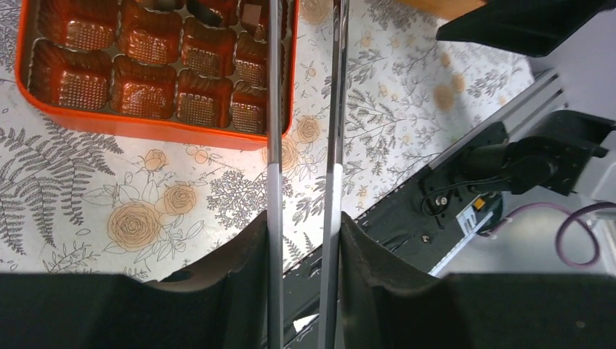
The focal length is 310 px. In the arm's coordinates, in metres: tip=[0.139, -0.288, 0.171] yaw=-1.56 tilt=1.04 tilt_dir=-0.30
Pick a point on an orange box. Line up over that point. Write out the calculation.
Orange box: pixel (191, 99)
Going straight down, the gripper lands at: (225, 211)
Error right in the picture ≈ -0.035 m
Error up in the picture ≈ 0.100 m
Picture right, in the arm's axes = (cos(yaw), sin(yaw)) = (cos(-1.56), sin(-1.56)) = (0.011, -1.000)
Picture up, in the arm's axes = (-sin(yaw), cos(yaw)) = (1.000, 0.011)
Move = error right × picture right + error up × picture up = -0.035 × (0.011, -1.000) + 0.100 × (1.000, 0.011) = (0.100, 0.036) m
New position = tip + move = (0.139, -0.288) + (0.100, 0.036) = (0.239, -0.252) m
Distance to move = √(0.100² + 0.036²) = 0.106 m
Lined up already (within 0.02 m)? 0.106 ≥ 0.02, so no
